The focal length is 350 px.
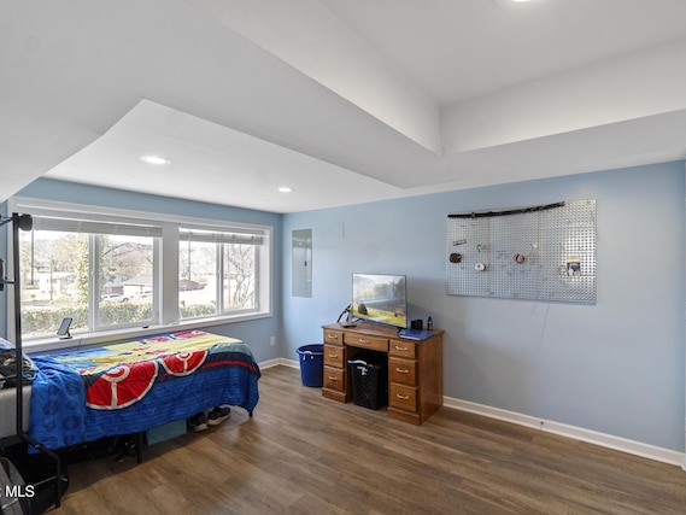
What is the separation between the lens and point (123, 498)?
2.20 m

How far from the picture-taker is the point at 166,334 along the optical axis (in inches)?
153

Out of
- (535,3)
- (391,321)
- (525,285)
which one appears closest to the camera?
(535,3)

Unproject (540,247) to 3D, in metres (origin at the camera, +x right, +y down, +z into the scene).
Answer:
(1.74, -0.08, 2.98)

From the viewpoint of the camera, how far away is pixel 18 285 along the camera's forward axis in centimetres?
209

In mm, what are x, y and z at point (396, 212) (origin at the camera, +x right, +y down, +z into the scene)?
(616, -511, 3958)

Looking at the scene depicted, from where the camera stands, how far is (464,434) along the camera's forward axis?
9.59 ft

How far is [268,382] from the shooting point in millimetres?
4299

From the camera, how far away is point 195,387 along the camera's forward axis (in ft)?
9.48

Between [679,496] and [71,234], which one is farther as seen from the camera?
[71,234]

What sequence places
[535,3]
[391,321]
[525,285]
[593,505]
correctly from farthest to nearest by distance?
[391,321] → [525,285] → [593,505] → [535,3]

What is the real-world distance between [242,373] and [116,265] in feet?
5.94

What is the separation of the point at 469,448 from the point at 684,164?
8.64 ft

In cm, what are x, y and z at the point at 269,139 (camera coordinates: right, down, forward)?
(-33, -54, 161)

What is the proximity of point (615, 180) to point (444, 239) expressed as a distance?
1.48m

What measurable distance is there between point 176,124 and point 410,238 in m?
2.57

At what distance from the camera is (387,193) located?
3675mm

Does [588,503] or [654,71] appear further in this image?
[588,503]

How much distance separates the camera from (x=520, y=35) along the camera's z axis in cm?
125

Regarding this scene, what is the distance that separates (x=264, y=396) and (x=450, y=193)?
2964 mm

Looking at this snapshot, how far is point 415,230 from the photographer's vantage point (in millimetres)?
3788

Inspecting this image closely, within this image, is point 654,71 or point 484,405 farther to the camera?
point 484,405

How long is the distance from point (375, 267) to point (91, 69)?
11.0 ft
